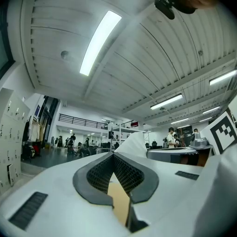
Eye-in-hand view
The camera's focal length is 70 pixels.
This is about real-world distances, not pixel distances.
The distance separating the point at (x=107, y=73) and the point at (x=159, y=77) is roughly 1.33 meters.
Between the point at (x=100, y=75) and the point at (x=136, y=100), the nearer to the camera turns out to be the point at (x=100, y=75).
The range from the camera to the point at (x=141, y=93) is 2.23 meters.
Looking through the camera, the point at (x=103, y=79) is about 1.68 meters away.
The camera is separated from the point at (x=162, y=99) by 2.38 meters.
The camera is separated from the point at (x=107, y=73) by 1.53 meters.
The point at (x=159, y=77) lies at roughly 1.58 meters from the camera.
